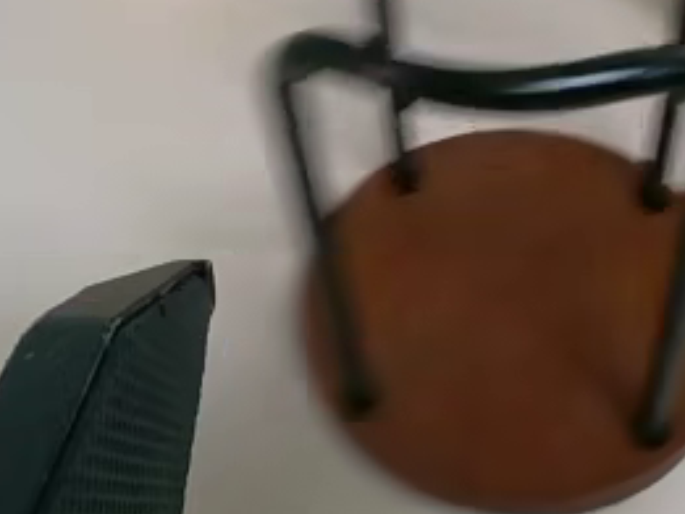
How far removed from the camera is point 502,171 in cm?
26.6

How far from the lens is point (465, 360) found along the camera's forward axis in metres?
0.237

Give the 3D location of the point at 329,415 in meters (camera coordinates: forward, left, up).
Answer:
(0.238, 0.003, -0.036)

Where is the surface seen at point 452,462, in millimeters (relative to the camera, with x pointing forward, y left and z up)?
(223, -24, -44)

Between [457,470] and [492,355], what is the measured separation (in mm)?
29

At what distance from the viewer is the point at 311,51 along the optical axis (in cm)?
14.8

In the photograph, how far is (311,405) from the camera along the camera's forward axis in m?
0.241

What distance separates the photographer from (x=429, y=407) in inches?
9.10

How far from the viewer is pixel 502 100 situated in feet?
0.433

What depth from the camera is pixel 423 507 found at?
225 millimetres

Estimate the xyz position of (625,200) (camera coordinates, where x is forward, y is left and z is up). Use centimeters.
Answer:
(25.6, -7.1, 1.4)

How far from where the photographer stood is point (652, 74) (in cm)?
13.0

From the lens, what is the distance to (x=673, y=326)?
0.602 ft

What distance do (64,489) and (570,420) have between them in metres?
0.173
